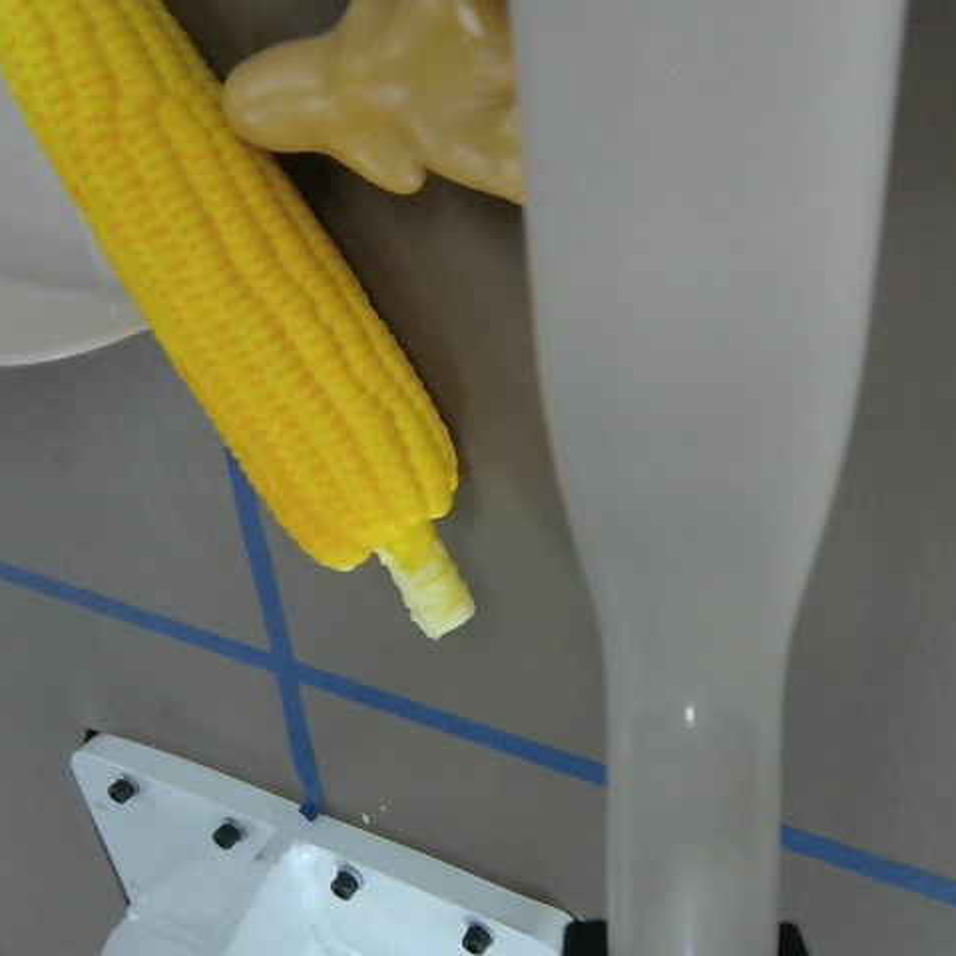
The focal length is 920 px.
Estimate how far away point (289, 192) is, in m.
0.221
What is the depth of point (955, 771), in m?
0.244
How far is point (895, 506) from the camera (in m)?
0.215
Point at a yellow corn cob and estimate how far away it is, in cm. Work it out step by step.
Position in the image: (253, 303)
Edges: (167, 349), (333, 243)
Size in the image = √((333 - 167)² + (349 - 243)²) = 197 px
True size ≈ 4.7 cm
Depth = focal length × true size / size in the image = 920 × 4.7 / 197 = 21.9 cm
